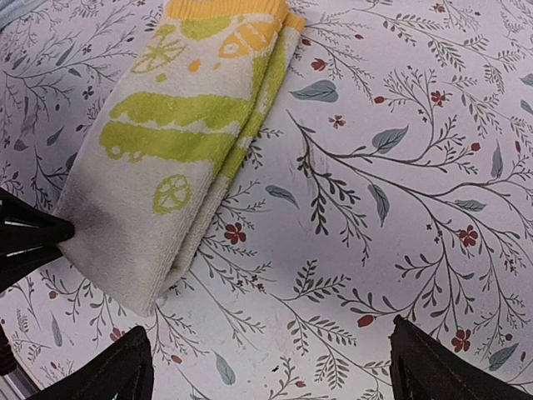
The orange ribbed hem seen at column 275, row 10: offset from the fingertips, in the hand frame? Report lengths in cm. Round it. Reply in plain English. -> The end effector reaches the orange ribbed hem seen at column 275, row 10 with its fingertips after moving 0 cm right, 13 cm up and 15 cm forward.
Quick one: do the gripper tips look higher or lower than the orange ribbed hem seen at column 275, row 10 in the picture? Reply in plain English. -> In the picture, the gripper tips appear lower than the orange ribbed hem seen at column 275, row 10.
